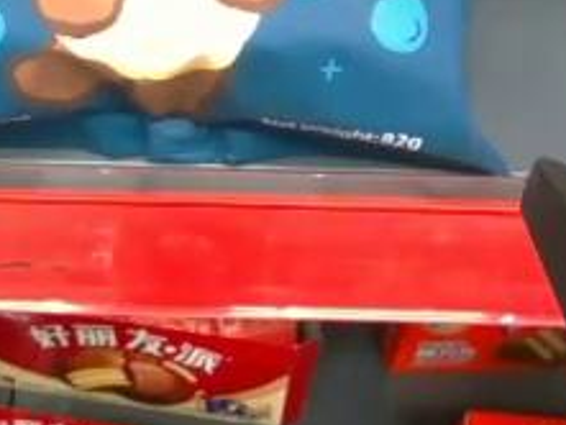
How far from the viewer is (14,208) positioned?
0.253m

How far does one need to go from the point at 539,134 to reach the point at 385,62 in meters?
0.081

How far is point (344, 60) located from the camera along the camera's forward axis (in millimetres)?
234

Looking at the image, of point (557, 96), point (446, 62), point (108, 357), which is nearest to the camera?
point (446, 62)

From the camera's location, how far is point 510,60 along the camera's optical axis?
12.52 inches

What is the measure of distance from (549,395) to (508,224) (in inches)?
18.72

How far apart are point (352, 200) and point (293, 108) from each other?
1.57 inches

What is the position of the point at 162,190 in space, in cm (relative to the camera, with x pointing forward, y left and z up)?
(25.9, 3.8, 0.7)

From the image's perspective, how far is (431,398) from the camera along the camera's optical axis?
0.696m

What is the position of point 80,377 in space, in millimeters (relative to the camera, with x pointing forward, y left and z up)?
(637, 158, -129)

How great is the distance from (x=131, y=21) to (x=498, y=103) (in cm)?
14.1

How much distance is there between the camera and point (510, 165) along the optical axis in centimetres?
28.1

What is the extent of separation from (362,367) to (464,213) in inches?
17.87

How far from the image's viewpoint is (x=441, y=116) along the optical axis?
0.248m

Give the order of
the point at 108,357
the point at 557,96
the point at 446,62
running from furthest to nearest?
the point at 108,357
the point at 557,96
the point at 446,62

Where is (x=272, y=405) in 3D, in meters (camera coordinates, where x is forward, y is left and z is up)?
(0.645, 0.010, -0.147)

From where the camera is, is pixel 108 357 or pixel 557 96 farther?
pixel 108 357

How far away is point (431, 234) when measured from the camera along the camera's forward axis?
0.272 m

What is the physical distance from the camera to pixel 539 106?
0.302m

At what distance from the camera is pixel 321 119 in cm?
24.4

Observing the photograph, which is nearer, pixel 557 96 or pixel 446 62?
pixel 446 62

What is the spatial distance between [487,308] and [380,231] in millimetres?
45
